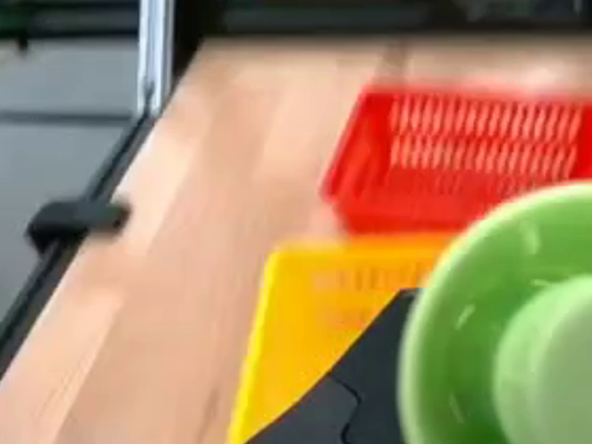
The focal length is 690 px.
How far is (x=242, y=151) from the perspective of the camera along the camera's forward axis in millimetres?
491

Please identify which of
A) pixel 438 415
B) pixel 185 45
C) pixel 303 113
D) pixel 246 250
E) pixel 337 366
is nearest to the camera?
pixel 438 415

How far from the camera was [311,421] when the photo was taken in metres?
0.07

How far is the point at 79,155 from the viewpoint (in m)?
1.99

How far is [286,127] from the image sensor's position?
0.50 m

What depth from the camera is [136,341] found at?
14.81 inches

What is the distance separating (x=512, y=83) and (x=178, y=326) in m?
0.31

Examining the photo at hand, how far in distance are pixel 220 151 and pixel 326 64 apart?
0.429 feet

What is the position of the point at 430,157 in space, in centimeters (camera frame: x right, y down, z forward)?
(8.7, -4.2, 43.2)

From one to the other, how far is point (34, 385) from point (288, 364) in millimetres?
135

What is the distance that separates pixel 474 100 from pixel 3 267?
150.2 centimetres

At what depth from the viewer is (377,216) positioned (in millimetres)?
342

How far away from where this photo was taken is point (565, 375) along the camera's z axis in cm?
4.3

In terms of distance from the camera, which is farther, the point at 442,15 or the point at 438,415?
the point at 442,15

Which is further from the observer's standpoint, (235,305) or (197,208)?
(197,208)

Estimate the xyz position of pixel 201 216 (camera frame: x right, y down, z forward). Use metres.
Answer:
(-0.057, -0.004, 0.444)

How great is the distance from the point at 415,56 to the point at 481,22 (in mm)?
62

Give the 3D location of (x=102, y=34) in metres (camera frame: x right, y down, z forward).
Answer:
(-0.169, -0.168, 0.638)

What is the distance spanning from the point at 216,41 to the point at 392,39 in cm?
15.6

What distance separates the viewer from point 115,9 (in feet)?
2.13

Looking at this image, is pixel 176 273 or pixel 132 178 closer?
pixel 176 273

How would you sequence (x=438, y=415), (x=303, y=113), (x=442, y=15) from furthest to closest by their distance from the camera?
(x=442, y=15), (x=303, y=113), (x=438, y=415)

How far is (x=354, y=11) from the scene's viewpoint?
59.3 centimetres
